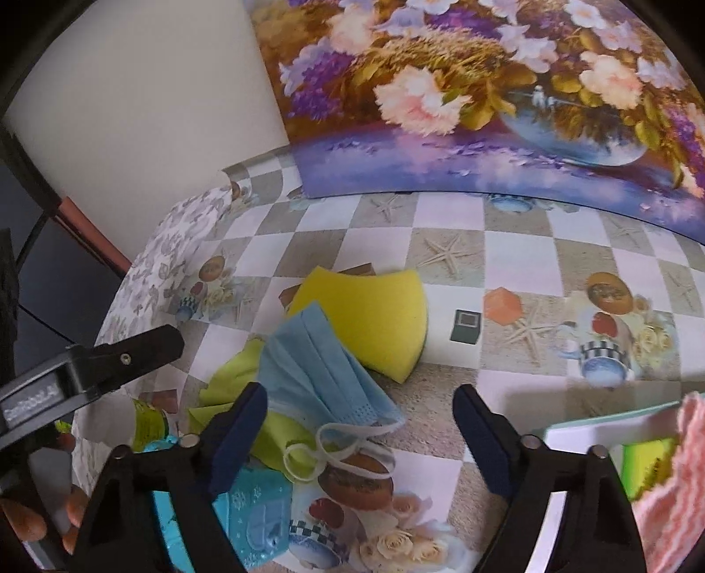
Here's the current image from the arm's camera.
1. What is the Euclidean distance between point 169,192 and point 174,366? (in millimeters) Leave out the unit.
526
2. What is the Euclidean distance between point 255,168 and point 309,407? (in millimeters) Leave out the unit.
365
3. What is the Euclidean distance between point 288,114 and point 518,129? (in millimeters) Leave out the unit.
236
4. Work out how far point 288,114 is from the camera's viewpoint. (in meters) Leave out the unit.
0.234
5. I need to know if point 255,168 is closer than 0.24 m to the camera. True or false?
False.
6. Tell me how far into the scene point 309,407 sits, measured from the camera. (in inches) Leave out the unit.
5.9
